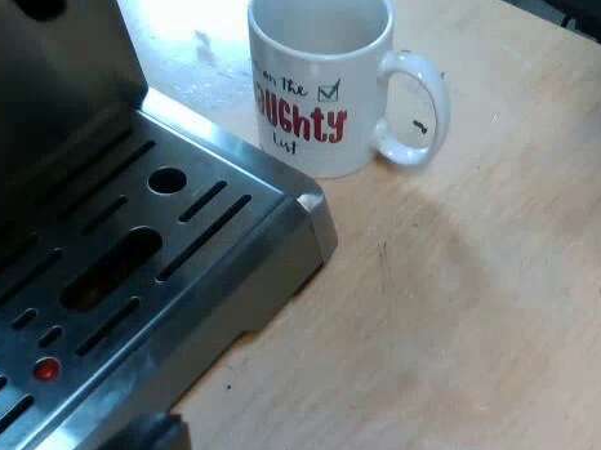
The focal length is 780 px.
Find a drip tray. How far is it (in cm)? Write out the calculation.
Location: (152, 248)
Endpoints: (27, 183), (178, 396)
Size in pixels = sqrt((178 - 27)^2 + (396 - 183)^2) = 261 px
Physical size ≈ 13.0 cm
Distance = focal length * physical size / size in pixels = 780 * 13.0 / 261 = 38.9 cm
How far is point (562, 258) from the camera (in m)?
0.469
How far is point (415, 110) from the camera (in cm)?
53.3
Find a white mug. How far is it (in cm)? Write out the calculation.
Location: (321, 27)
Endpoints: (254, 80), (427, 61)
Size in pixels = sqrt((427 - 254)^2 + (80 - 61)^2) = 174 px
Physical size ≈ 9.8 cm
Distance = focal length * physical size / size in pixels = 780 * 9.8 / 174 = 43.9 cm
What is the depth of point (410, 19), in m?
0.589
